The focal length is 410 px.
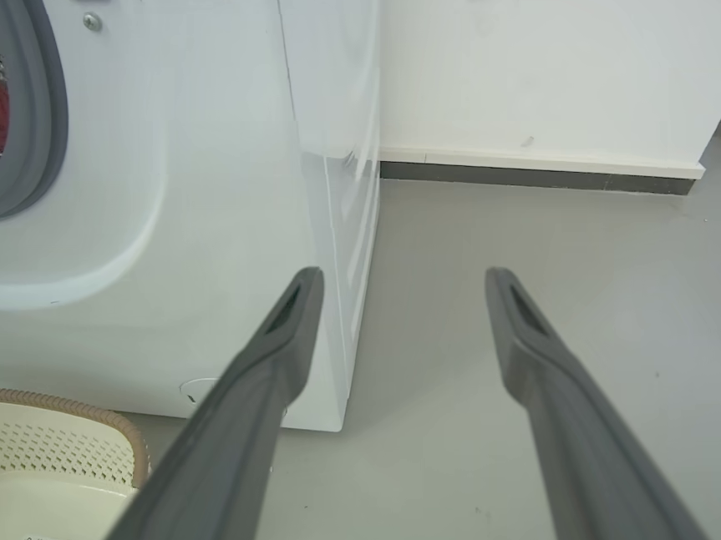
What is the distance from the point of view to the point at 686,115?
2.331 feet

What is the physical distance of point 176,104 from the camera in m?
0.21

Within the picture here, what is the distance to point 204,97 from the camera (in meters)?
0.21

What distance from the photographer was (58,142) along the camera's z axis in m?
0.27

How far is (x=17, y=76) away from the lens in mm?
234

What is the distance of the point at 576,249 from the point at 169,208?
696 mm

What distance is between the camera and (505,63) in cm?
70.5

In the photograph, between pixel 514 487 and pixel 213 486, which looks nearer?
pixel 213 486

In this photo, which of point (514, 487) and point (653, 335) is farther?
point (653, 335)

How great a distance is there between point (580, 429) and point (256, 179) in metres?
0.22

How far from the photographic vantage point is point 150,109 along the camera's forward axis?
0.23 m

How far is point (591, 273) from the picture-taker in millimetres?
685

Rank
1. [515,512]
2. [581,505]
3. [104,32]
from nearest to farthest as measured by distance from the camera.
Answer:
[581,505] → [104,32] → [515,512]

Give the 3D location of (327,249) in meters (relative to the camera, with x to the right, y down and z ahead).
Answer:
(-0.024, -0.016, 0.311)

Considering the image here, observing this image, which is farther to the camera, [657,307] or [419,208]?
[419,208]

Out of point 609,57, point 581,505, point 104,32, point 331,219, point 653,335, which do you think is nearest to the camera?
point 581,505

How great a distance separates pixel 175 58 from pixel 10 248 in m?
0.26

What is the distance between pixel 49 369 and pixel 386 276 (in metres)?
0.45

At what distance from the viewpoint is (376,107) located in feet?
2.17

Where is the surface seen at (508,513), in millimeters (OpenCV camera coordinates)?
(160, 266, 439)

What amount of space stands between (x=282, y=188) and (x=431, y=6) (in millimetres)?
597

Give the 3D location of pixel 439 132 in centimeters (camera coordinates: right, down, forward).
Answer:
(16.0, -28.2, 81.6)

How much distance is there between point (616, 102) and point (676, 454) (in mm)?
604
